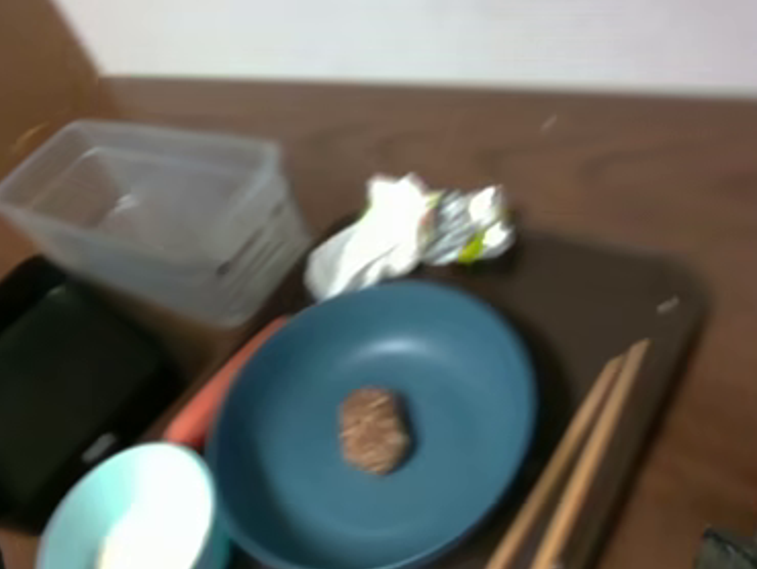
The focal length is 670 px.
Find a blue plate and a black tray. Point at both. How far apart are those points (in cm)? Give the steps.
Blue plate: pixel (330, 520), depth ~ 41.1 cm
Black tray: pixel (590, 297), depth ~ 45.3 cm
Offset across the image ~ 22.5 cm
Depth offset = 45.3 - 41.1 = 4.2 cm
Distance = sqrt(offset across the image**2 + depth offset**2) = sqrt(22.5**2 + 4.2**2) = 22.9 cm
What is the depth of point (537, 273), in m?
0.481
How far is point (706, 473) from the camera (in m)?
0.359
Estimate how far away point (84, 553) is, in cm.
43.8
